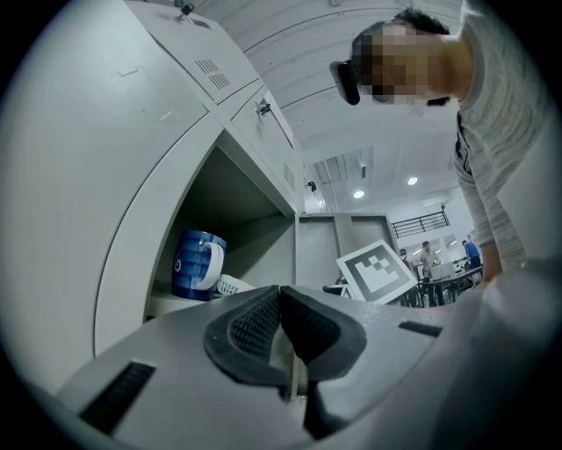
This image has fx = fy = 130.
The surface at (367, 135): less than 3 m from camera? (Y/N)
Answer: Y.
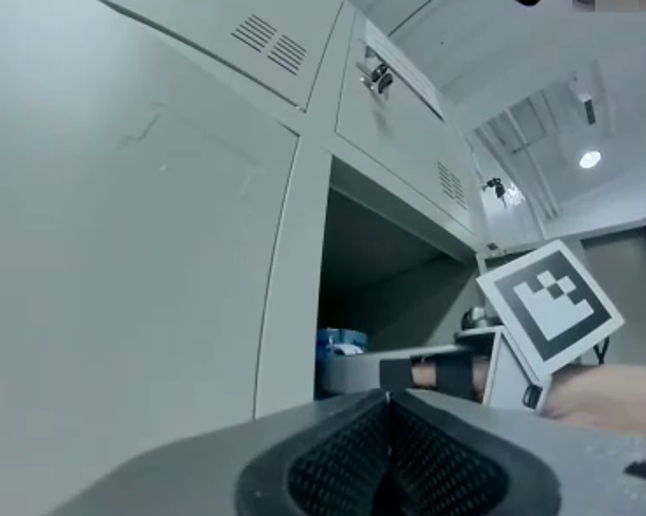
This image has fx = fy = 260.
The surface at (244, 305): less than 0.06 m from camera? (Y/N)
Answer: N.
